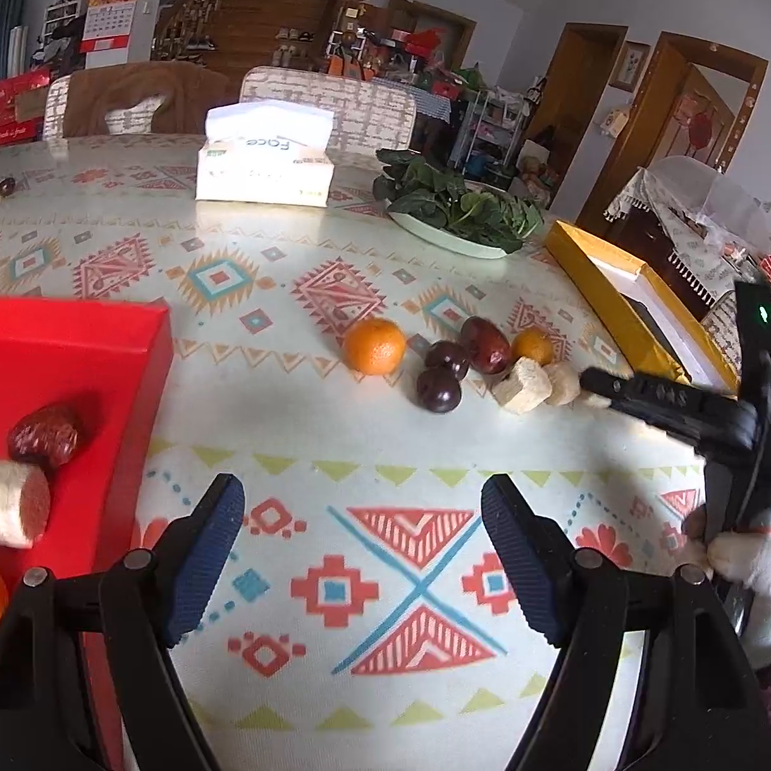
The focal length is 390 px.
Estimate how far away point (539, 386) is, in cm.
23.8
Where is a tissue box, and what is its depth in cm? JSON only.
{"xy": [250, 169], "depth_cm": 33.2}
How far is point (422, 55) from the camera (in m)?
2.21
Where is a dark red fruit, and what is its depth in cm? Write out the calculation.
Pixel: (451, 355)
Edge pixels: (429, 349), (469, 367)
Apparent size = √((469 - 429)² + (367 - 349)²) = 44 px
Actual size ≈ 2.8 cm
Distance = focal length × actual size / apparent size = 390 × 2.8 / 44 = 24.8 cm
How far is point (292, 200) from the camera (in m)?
0.37
